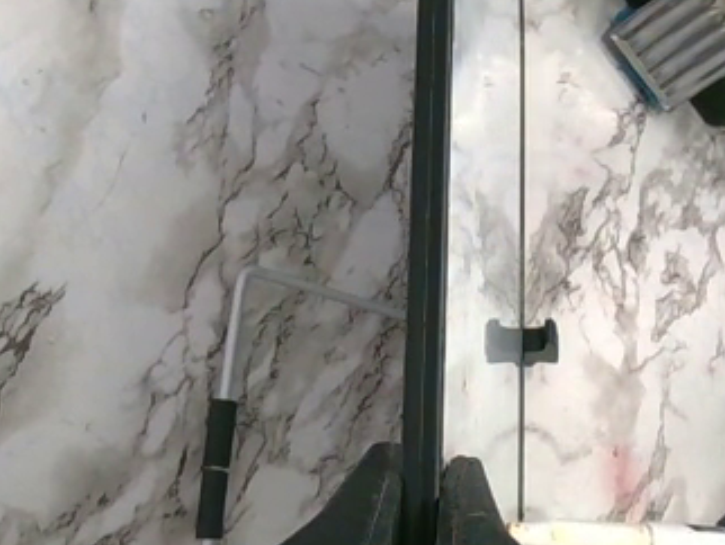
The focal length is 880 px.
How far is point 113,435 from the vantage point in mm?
327

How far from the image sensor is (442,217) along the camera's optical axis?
13.5 centimetres

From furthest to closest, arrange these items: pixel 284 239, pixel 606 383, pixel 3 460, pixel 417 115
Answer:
1. pixel 606 383
2. pixel 284 239
3. pixel 3 460
4. pixel 417 115

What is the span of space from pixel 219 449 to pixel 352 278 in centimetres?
10.6

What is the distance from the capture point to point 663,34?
540mm

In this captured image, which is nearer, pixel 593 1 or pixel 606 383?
pixel 606 383

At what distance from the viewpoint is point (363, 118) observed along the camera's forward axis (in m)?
0.433

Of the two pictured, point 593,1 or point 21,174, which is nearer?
point 21,174

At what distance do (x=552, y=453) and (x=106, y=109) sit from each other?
0.266 m

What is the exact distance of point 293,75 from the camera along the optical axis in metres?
0.416

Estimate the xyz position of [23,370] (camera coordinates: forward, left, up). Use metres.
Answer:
(0.316, 0.117, -0.035)

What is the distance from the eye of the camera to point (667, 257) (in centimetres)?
54.6

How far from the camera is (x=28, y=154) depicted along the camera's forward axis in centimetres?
33.8

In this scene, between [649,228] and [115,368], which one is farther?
[649,228]

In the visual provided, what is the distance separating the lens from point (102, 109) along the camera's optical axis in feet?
1.180

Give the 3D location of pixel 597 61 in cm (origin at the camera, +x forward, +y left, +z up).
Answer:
(55.3, -14.7, 13.1)

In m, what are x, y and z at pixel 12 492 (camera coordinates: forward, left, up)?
(0.303, 0.118, -0.074)

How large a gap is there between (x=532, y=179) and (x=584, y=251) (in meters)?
0.053

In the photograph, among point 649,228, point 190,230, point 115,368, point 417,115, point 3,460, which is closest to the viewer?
point 417,115

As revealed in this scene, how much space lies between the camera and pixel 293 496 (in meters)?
0.359

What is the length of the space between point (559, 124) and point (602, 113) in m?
0.043

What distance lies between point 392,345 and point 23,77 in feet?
0.602

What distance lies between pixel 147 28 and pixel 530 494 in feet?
0.906
